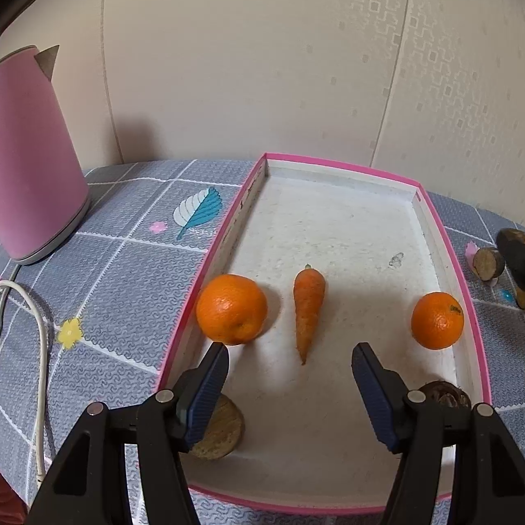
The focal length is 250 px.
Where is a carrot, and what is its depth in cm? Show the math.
Location: (310, 282)
Edges: (309, 265), (309, 348)
Span in the image = 348 - 265 = 83 px
Real span ≈ 5.4 cm
Distance from the camera = focal length * real span / span in the image = 250 * 5.4 / 83 = 16.3 cm
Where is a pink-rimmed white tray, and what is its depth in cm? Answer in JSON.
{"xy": [310, 454], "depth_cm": 11.2}
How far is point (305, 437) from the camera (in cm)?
11.8
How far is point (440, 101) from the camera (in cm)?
20.7
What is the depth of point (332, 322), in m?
0.165
